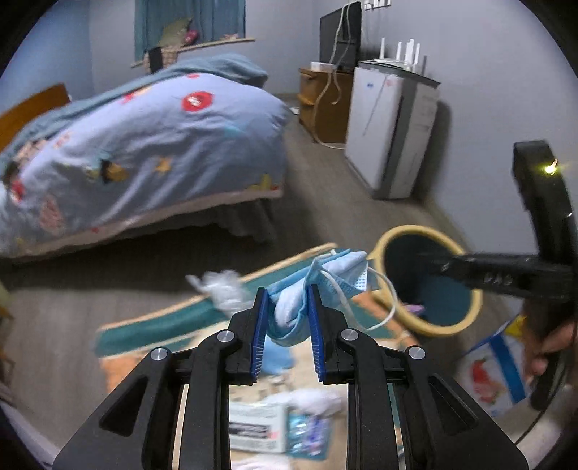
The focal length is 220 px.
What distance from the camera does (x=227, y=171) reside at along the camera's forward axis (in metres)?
0.433

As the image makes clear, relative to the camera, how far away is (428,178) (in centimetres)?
88.8

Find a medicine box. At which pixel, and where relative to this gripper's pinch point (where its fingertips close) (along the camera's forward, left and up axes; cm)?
(257, 428), offset (7.1, 4.0, -20.4)

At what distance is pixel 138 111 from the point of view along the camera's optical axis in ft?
1.293

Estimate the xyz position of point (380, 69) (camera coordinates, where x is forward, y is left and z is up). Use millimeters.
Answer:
(643, -365, 676)

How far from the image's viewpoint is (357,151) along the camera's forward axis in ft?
3.353

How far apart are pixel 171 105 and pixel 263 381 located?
1.916 feet

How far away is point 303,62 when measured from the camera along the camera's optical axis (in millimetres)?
2213

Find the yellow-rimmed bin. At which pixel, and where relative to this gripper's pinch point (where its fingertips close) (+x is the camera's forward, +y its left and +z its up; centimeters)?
(466, 311), offset (19.6, -36.0, -11.2)

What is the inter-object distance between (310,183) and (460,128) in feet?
2.456

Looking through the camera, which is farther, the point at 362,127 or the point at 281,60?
the point at 281,60

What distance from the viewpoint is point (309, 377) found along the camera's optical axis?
0.906 ft

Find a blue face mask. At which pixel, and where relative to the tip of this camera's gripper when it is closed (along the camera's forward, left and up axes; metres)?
(336,271), offset (0.014, -0.032, 0.013)

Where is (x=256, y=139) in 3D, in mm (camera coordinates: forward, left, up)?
(416, 67, 201)

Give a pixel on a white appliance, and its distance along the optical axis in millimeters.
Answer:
[390,127], 716 millimeters

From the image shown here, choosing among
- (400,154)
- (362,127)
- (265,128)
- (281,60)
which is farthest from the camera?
(281,60)

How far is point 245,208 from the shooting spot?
57.8 centimetres

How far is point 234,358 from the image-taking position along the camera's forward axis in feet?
0.231

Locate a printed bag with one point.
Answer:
(495, 365)

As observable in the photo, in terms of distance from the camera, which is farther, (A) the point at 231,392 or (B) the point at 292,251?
(B) the point at 292,251

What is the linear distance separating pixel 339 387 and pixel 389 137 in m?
0.844

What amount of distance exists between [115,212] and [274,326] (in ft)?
1.921
